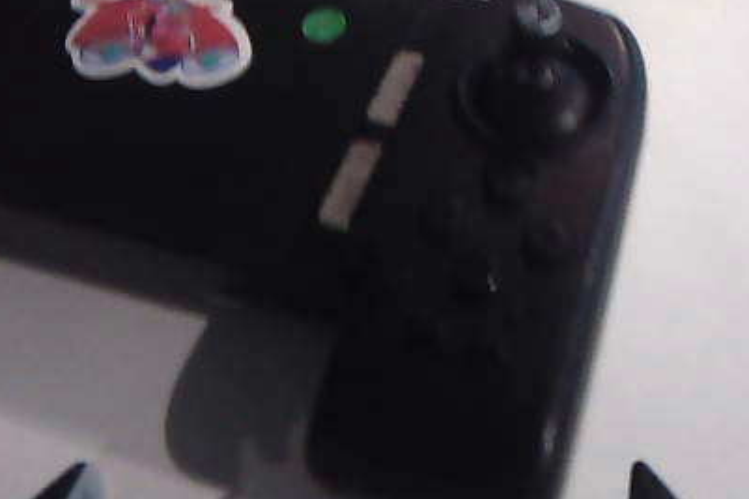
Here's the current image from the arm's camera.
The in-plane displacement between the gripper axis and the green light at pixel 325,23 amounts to 19 millimetres left and 5 millimetres up.
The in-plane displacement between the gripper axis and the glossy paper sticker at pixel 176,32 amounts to 53 millimetres left and 2 millimetres up.
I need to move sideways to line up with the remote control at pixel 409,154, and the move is 2 millimetres right.
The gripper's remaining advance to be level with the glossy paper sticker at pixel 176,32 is 113 millimetres.
